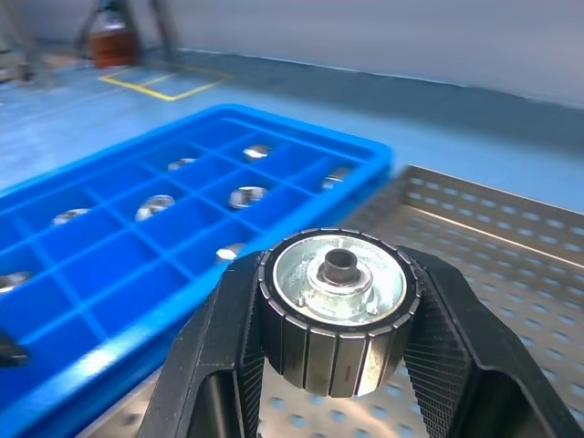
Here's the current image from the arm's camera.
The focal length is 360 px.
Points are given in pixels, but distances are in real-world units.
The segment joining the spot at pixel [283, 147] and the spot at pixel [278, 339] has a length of thirty-two centimetres.
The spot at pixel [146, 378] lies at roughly eighteen centimetres from the camera.
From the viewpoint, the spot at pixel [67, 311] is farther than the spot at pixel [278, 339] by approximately eighteen centimetres.
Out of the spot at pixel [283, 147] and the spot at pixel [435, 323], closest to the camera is the spot at pixel [435, 323].
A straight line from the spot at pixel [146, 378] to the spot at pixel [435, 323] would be sixteen centimetres long.
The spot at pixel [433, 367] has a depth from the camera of seven centimetres.
